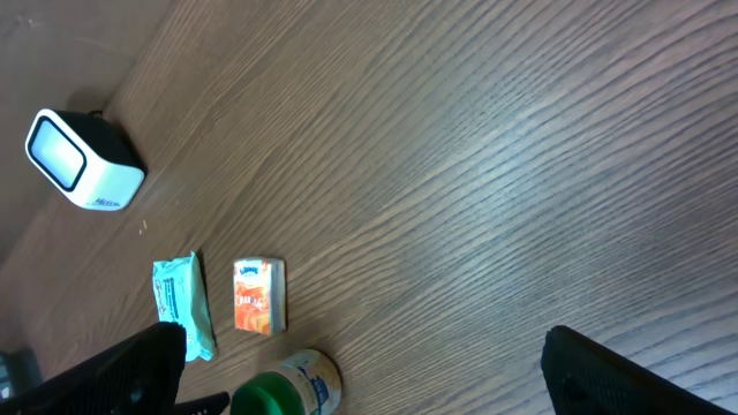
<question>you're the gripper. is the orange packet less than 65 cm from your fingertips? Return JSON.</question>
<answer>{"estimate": true}</answer>
